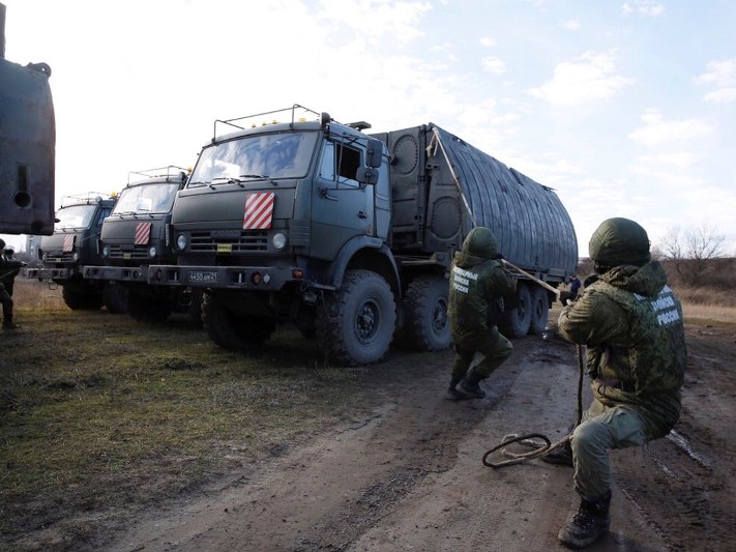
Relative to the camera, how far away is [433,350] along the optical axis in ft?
26.5

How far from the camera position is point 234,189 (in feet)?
20.8

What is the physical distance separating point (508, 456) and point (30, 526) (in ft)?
9.33

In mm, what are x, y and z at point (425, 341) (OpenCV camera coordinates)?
(858, 960, 7953)

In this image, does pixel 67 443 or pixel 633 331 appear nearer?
pixel 633 331

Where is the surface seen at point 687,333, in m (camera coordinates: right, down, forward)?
(8.67, 1.57, 14.43)

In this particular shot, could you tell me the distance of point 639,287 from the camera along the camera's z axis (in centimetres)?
274

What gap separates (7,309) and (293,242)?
610cm

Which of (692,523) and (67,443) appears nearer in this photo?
(692,523)

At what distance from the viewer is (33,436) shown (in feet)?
12.3

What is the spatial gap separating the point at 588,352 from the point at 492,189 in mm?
6954

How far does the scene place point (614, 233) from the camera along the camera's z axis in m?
2.95

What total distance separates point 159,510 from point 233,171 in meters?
4.62

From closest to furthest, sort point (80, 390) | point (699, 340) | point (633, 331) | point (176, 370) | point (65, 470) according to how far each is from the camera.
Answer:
point (633, 331) < point (65, 470) < point (80, 390) < point (176, 370) < point (699, 340)

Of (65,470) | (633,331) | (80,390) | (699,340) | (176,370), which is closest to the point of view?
(633,331)

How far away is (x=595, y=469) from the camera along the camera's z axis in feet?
8.65

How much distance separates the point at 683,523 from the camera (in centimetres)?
286

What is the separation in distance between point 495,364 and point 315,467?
95.2 inches

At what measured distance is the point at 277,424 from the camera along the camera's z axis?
4.33 meters

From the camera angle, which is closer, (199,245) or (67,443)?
(67,443)

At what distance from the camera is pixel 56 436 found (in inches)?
149

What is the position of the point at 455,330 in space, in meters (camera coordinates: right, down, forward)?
(0.86, 0.54, 5.28)

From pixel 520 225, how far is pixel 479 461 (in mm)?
7490
